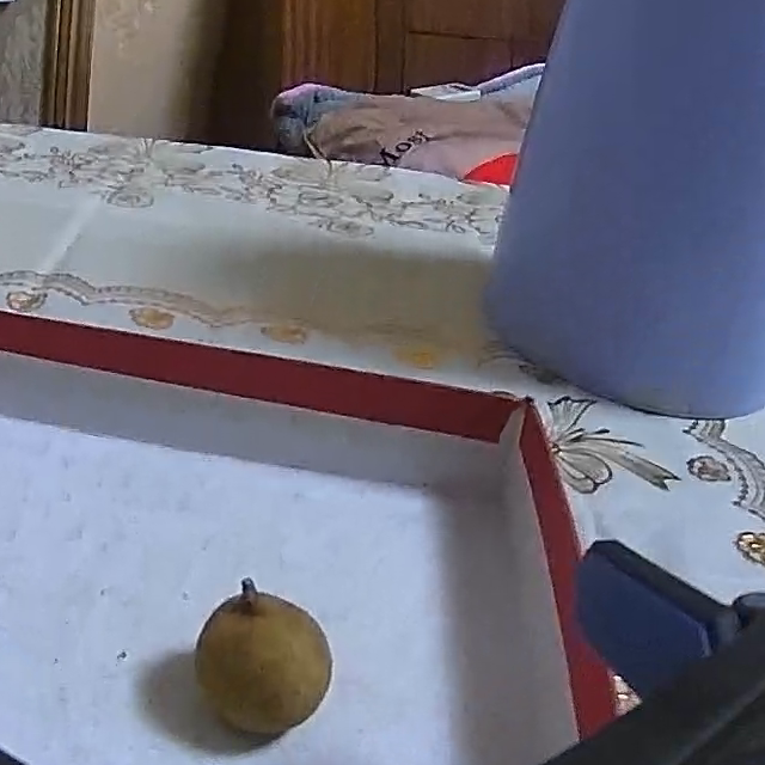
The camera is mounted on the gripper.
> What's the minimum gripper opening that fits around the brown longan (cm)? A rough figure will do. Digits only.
3
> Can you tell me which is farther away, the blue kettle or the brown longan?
blue kettle
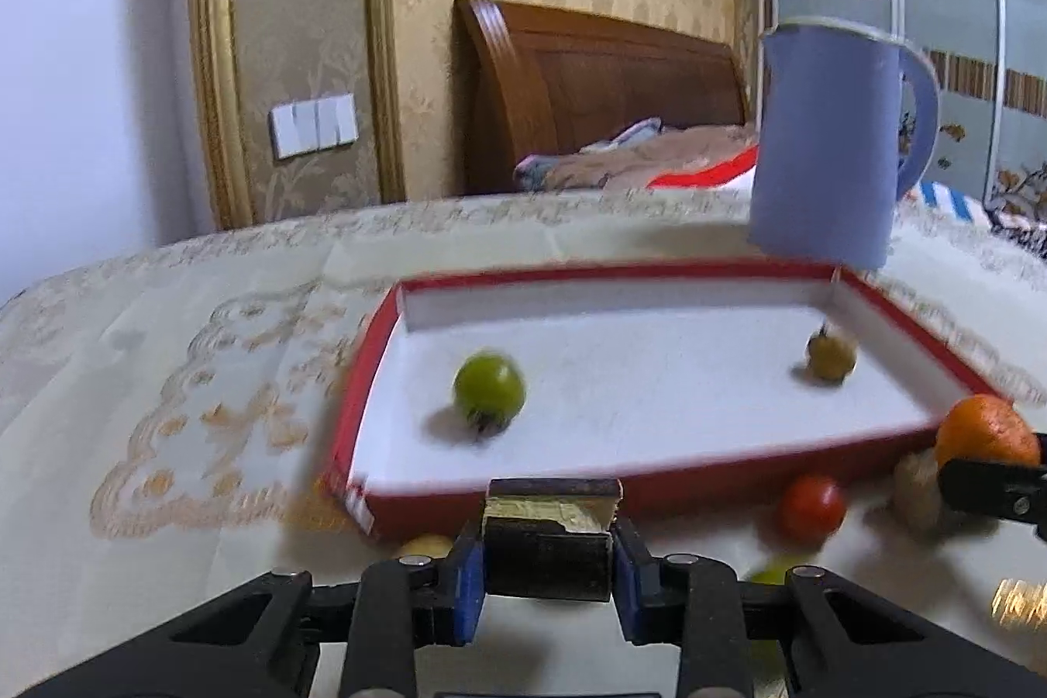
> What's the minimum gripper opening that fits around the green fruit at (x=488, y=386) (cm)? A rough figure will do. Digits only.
4
